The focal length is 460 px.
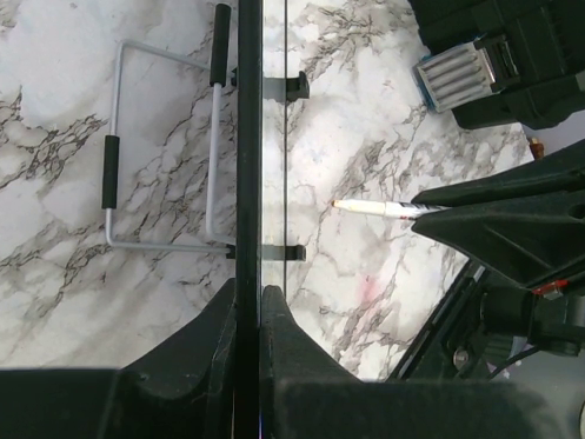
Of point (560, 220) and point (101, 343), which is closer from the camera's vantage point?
point (560, 220)

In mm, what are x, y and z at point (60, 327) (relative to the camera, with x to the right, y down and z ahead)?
(-158, 74, 302)

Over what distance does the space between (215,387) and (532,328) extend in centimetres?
56.4

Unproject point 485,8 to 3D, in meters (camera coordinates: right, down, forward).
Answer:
(0.195, -0.213, 0.483)

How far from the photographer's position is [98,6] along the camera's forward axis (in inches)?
13.05

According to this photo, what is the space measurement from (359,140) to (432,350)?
267mm

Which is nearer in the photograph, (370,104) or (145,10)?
(145,10)

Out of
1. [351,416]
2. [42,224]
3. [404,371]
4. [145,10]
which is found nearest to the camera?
[351,416]

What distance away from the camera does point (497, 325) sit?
0.597m

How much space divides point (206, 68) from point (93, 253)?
0.177 metres

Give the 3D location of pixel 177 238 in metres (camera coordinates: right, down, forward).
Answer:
(-0.091, 0.015, 0.360)

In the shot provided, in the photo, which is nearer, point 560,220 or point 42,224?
point 560,220

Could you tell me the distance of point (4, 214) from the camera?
285 millimetres

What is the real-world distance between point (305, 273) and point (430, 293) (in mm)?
201

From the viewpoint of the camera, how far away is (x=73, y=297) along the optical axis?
1.011ft

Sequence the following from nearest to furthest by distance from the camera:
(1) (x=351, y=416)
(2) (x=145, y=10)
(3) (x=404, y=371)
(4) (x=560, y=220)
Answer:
(1) (x=351, y=416) < (4) (x=560, y=220) < (2) (x=145, y=10) < (3) (x=404, y=371)

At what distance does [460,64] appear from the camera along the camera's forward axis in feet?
1.743

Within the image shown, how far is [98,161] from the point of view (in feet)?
1.065

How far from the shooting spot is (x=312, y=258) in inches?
17.63

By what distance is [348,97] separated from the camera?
493mm

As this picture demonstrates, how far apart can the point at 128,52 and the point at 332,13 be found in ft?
0.761

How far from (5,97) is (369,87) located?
0.356 metres

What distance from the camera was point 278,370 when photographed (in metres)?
0.078
